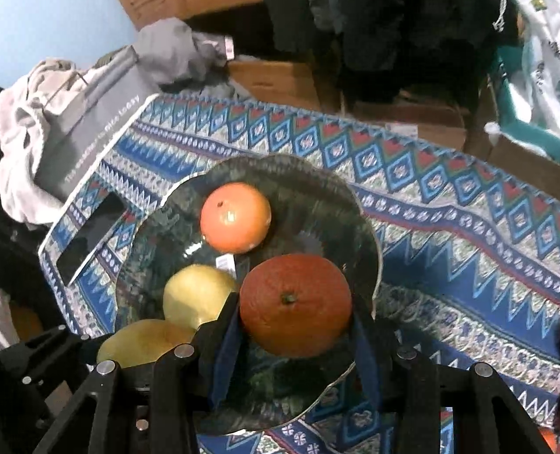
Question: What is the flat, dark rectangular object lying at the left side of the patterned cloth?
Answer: It looks like a smartphone.

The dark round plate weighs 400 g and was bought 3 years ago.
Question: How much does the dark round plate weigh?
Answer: The dark round plate weighs 400 g.

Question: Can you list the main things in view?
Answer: Fruit, a dark plate, a phone, patterned cloth, clothes, gripper fingers

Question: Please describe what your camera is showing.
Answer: My black gripper is holding a round reddish-orange fruit above a dark round plate with other fruit, on a blue patterned cloth with clothes and boxes behind it.

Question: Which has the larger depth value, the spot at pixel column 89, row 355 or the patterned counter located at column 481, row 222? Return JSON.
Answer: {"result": "patterned counter located at column 481, row 222"}

